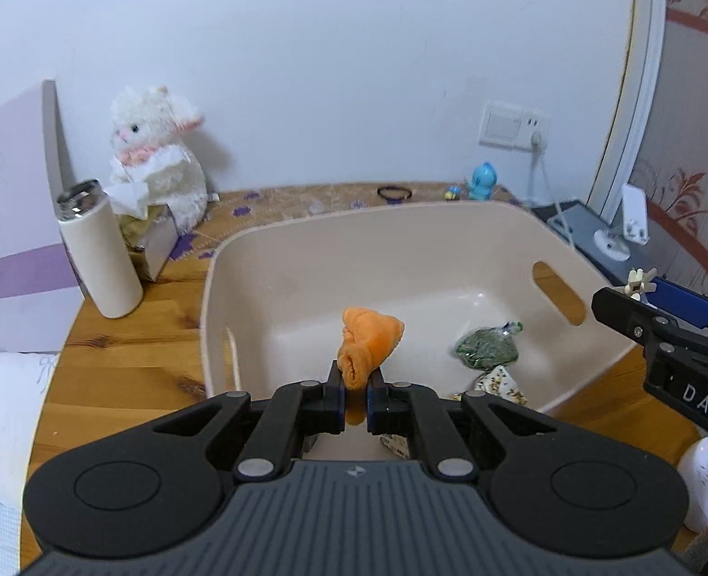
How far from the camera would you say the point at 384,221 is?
0.287 meters

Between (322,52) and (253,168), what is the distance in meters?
0.228

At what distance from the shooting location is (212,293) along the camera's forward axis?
204mm

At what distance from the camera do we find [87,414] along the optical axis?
0.751ft

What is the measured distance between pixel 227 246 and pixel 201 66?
1.225 ft

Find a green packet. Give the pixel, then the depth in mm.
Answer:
[486, 350], 293 mm

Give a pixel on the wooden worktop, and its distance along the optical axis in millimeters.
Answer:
(142,336), 307 millimeters

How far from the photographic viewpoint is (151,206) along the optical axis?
0.379 meters

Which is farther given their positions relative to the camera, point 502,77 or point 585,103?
point 585,103

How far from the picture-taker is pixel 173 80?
1.311 ft

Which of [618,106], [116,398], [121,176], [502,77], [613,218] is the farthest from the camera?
[613,218]

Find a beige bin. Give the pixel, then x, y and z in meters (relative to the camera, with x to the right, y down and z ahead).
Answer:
[310, 263], at (-0.037, -0.021, 0.287)

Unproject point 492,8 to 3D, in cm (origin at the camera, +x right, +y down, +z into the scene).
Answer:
(23.6, -47.6, 39.5)

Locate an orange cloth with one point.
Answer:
[367, 343]

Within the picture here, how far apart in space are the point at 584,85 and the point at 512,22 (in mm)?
235

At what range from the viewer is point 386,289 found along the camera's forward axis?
1.100 feet

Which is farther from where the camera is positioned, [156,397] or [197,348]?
[197,348]

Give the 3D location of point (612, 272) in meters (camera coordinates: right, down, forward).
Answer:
(0.484, -0.028, 0.503)

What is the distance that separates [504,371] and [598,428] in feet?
0.422

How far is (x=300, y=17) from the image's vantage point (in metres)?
0.380

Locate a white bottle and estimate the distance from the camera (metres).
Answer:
(101, 254), 0.271 metres

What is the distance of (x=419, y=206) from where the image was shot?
29.0 cm
